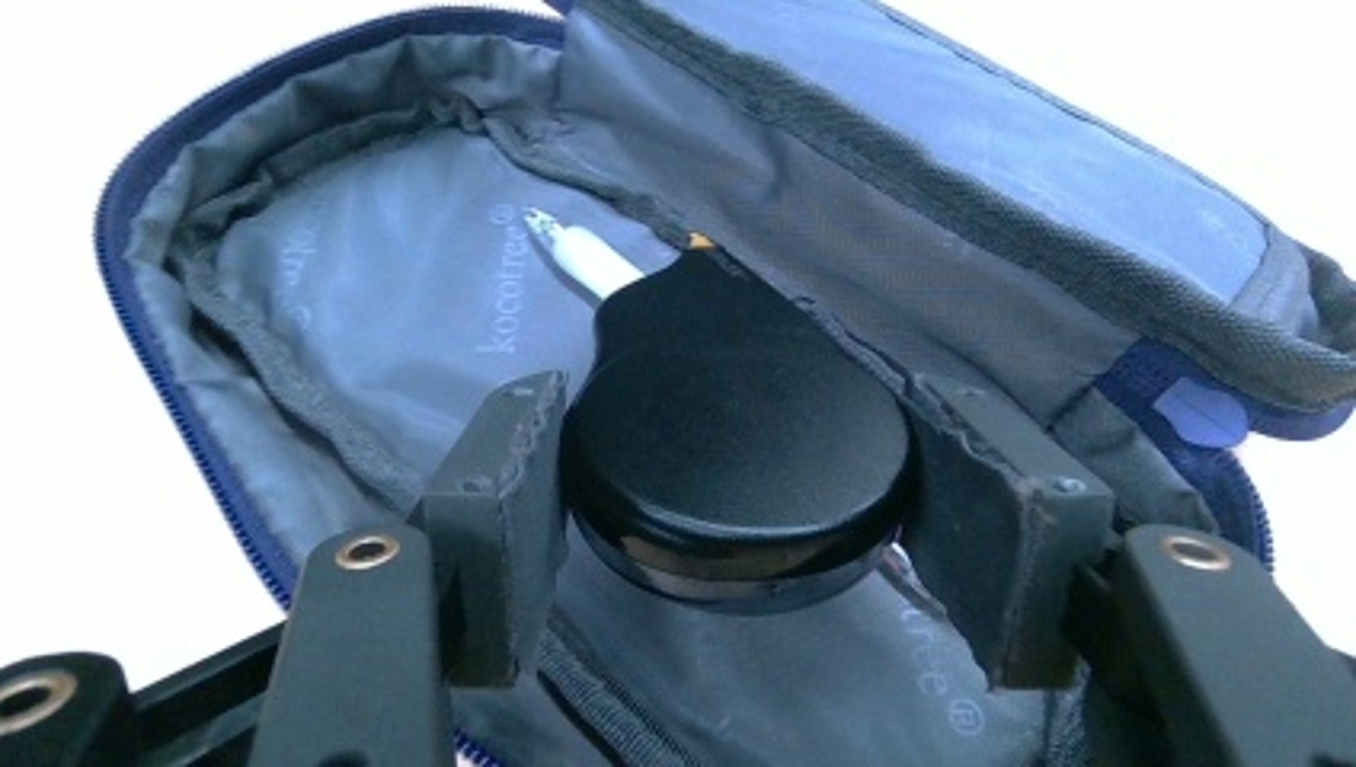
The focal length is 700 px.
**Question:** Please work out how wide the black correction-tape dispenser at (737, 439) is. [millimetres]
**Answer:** 51 mm

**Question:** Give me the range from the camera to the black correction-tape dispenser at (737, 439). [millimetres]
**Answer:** 91 mm

